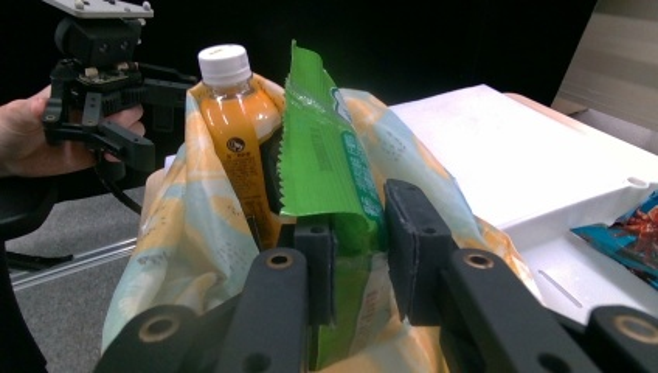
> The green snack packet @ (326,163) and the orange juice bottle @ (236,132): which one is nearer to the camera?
The closer one is the green snack packet.
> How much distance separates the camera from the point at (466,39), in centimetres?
I'd say 140.6 centimetres.
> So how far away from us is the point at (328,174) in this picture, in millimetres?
I'd say 92 millimetres.
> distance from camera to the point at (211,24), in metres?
That's 1.031 metres.
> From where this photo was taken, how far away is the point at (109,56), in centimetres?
It's about 28.1 centimetres away.
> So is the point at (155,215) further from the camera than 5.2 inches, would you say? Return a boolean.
True
